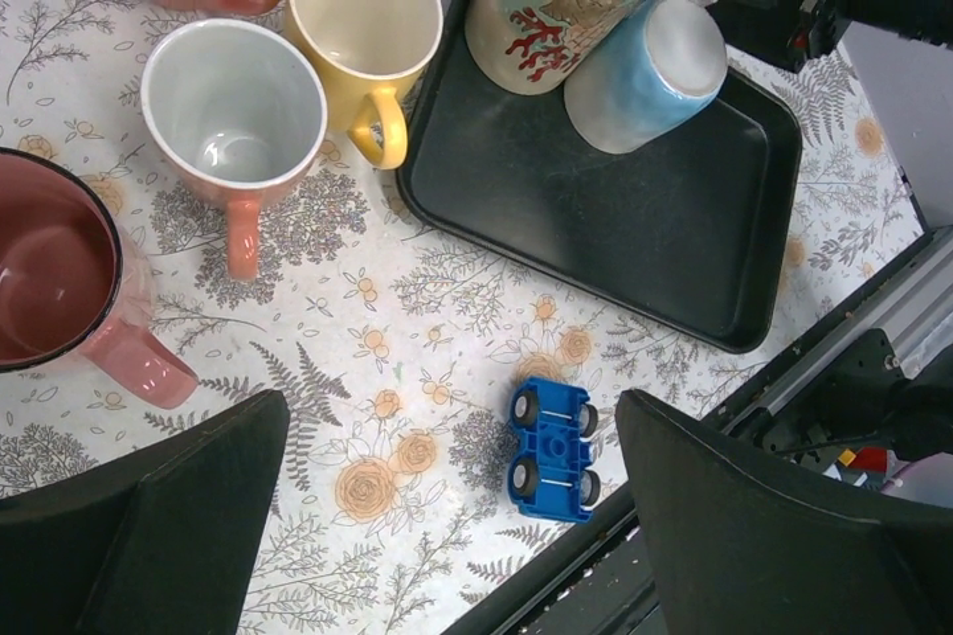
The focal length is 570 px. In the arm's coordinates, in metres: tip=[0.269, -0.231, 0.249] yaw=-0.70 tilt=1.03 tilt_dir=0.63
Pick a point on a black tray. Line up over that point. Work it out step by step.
Black tray: pixel (653, 225)
Spot straight below the gripper: (322, 390)
Gap right in the picture ≈ 0.266 m
Gap up in the picture ≈ 0.138 m
Picture right, in the arm's axes = (cos(yaw), sin(yaw)) = (cos(-0.70), sin(-0.70)) = (0.765, -0.644)
Picture up, in the arm's axes = (-sin(yaw), cos(yaw)) = (0.644, 0.765)
Move = gap right × picture right + gap up × picture up = 0.266 × (0.765, -0.644) + 0.138 × (0.644, 0.765) = (0.292, -0.066) m
Target = tip + move = (0.269, -0.231) + (0.292, -0.066) = (0.561, -0.297) m
Distance to move = √(0.292² + (-0.066)²) = 0.299 m
Lined up before the move (within 0.02 m)? 0.299 ≥ 0.02, so no
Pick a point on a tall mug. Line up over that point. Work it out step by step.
Tall mug: pixel (368, 40)
Spot straight below the gripper: (322, 390)
Gap right in the picture ≈ 0.015 m
Gap up in the picture ≈ 0.222 m
Picture right, in the arm's axes = (cos(yaw), sin(yaw)) = (cos(-0.70), sin(-0.70)) = (0.765, -0.644)
Picture up, in the arm's axes = (-sin(yaw), cos(yaw)) = (0.644, 0.765)
Move = gap right × picture right + gap up × picture up = 0.015 × (0.765, -0.644) + 0.222 × (0.644, 0.765) = (0.154, 0.160) m
Target = tip + move = (0.269, -0.231) + (0.154, 0.160) = (0.423, -0.071) m
Distance to move = √(0.154² + 0.160²) = 0.222 m
Lined up before the move (within 0.02 m)? 0.222 ≥ 0.02, so no
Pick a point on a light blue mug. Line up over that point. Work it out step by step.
Light blue mug: pixel (649, 78)
Spot straight below the gripper: (322, 390)
Gap right in the picture ≈ 0.192 m
Gap up in the picture ≈ 0.206 m
Picture right, in the arm's axes = (cos(yaw), sin(yaw)) = (cos(-0.70), sin(-0.70)) = (0.765, -0.644)
Picture up, in the arm's axes = (-sin(yaw), cos(yaw)) = (0.644, 0.765)
Move = gap right × picture right + gap up × picture up = 0.192 × (0.765, -0.644) + 0.206 × (0.644, 0.765) = (0.280, 0.034) m
Target = tip + move = (0.269, -0.231) + (0.280, 0.034) = (0.549, -0.197) m
Distance to move = √(0.280² + 0.034²) = 0.282 m
Lined up before the move (within 0.02 m)? 0.282 ≥ 0.02, so no
